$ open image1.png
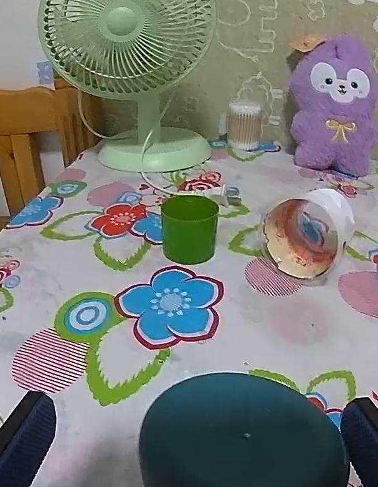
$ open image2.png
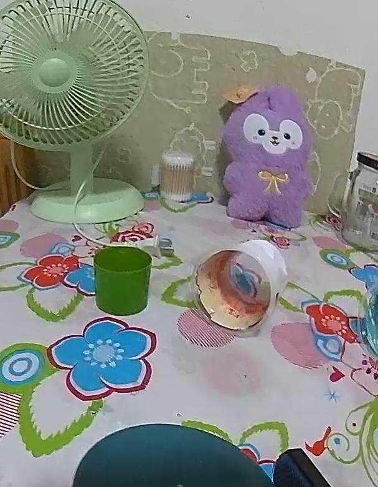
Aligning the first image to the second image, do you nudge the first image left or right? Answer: left
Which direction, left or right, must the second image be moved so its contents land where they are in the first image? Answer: right
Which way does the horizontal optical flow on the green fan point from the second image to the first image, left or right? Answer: right
